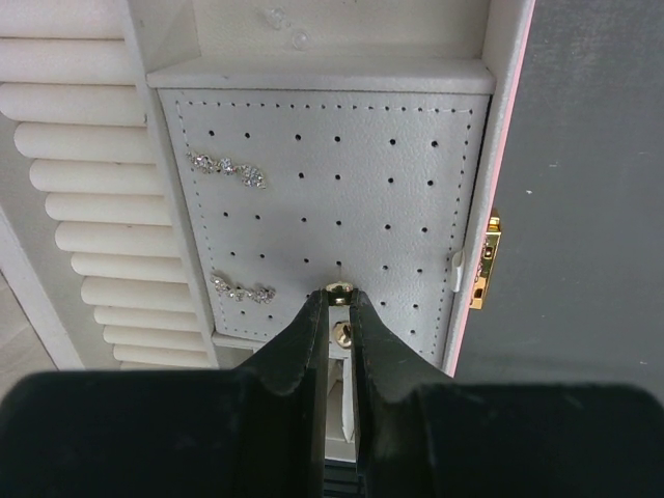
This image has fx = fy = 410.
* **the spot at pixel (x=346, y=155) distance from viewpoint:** 0.12 meters
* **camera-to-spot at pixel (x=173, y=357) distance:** 0.20 meters
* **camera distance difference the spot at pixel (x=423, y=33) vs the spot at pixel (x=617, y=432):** 0.10 meters
